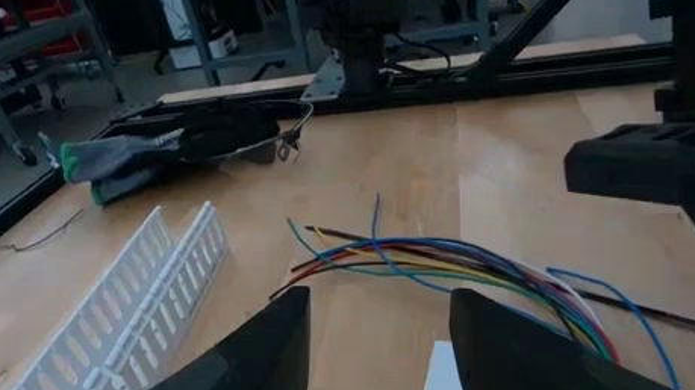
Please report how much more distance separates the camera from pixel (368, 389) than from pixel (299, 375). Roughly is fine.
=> Approximately 179 mm.
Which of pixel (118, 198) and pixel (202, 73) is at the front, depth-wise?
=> Pixel (118, 198).
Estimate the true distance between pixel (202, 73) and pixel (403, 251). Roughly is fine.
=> Approximately 3708 mm.
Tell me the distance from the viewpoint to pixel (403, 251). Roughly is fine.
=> Approximately 365 mm.
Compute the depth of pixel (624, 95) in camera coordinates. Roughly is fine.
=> Approximately 531 mm.
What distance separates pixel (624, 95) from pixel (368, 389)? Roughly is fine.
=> Approximately 443 mm.
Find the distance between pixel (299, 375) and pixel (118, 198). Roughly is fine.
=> Approximately 507 mm.
